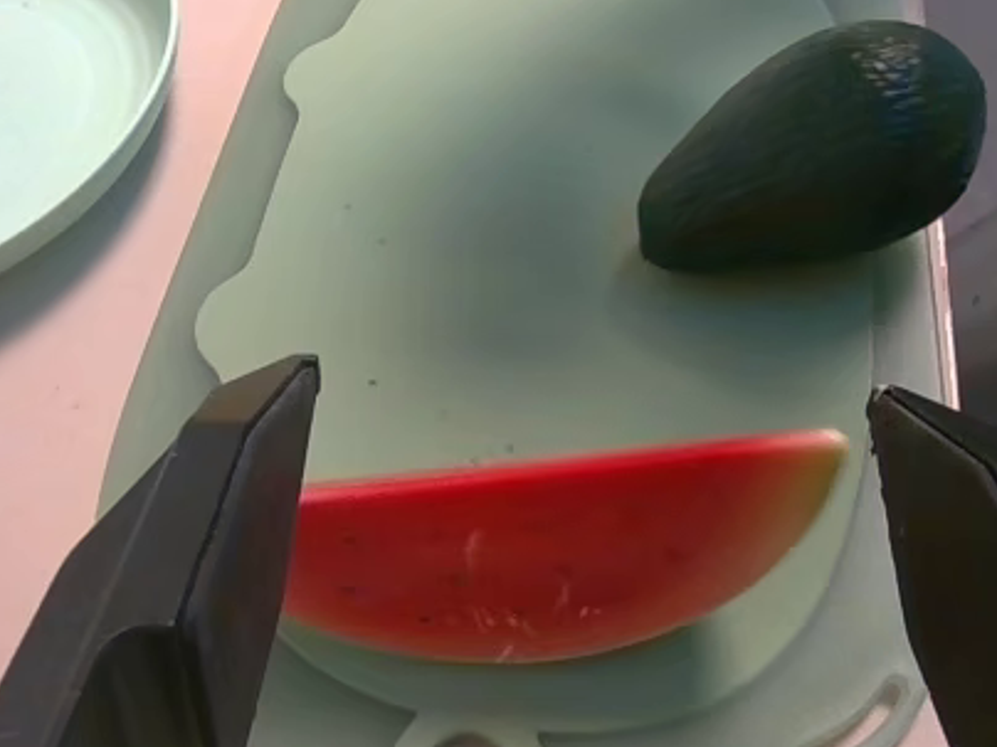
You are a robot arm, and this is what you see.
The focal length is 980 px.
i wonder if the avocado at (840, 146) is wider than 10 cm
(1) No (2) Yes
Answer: 1
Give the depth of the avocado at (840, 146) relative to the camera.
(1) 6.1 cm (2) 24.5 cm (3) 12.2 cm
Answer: 2
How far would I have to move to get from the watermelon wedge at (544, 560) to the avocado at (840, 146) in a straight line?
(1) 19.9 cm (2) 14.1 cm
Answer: 2
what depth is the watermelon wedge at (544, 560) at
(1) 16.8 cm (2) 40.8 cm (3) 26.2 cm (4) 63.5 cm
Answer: 1
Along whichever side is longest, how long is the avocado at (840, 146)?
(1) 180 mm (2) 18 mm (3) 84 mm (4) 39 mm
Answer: 3
